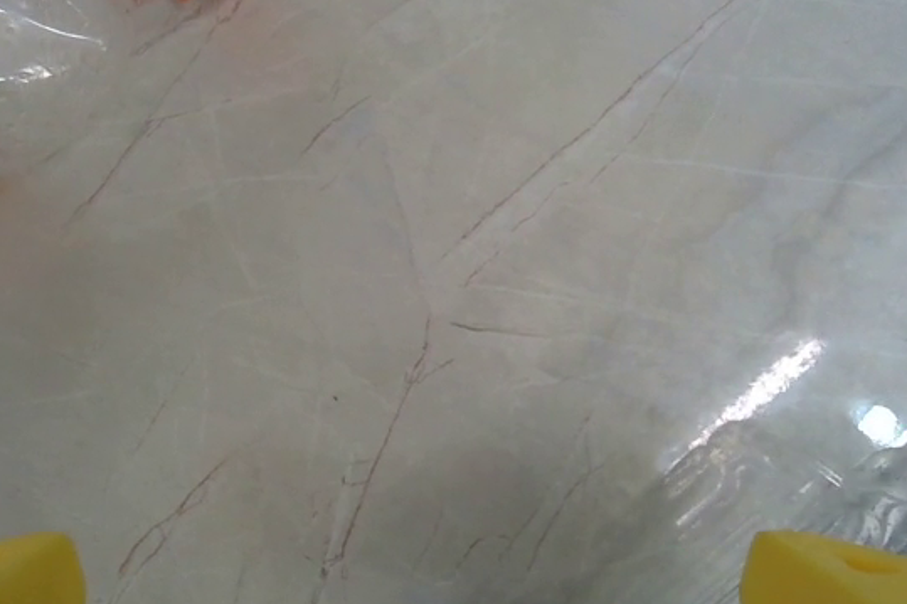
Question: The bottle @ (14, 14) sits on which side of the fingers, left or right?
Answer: left

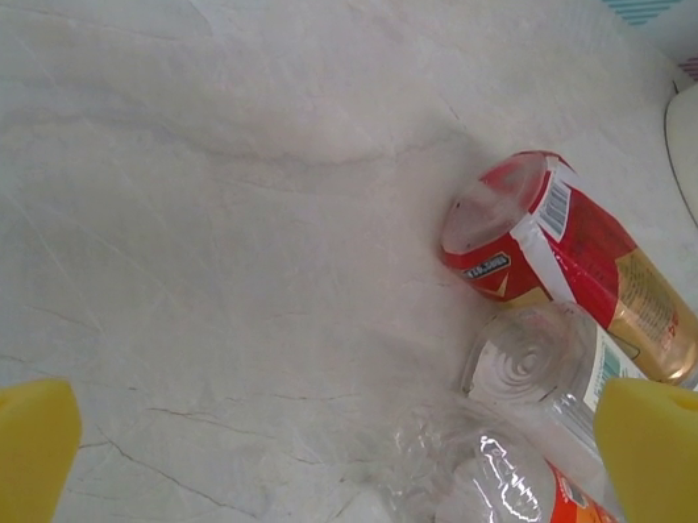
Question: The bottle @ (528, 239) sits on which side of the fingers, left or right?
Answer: right

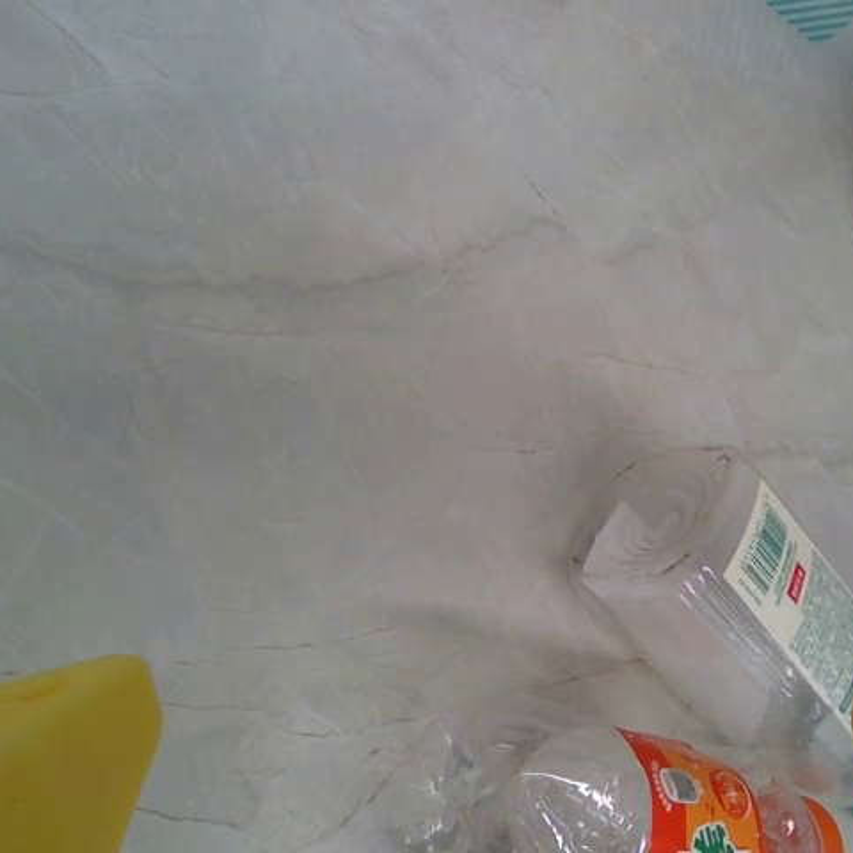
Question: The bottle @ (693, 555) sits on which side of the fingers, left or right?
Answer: right

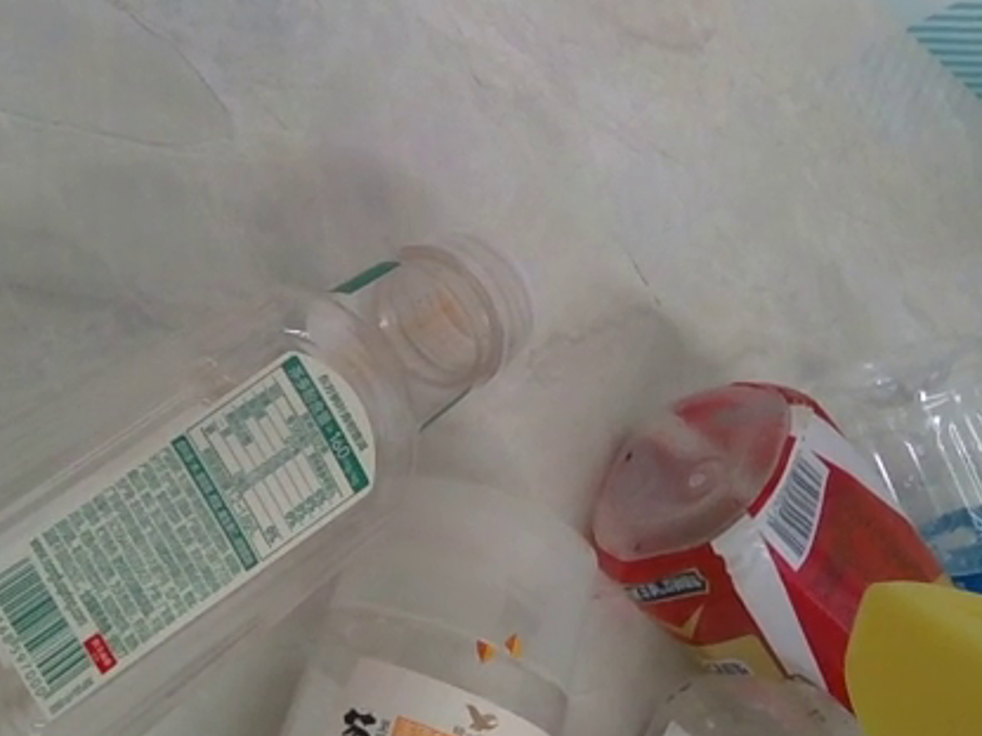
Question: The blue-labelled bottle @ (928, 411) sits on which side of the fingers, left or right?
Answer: right

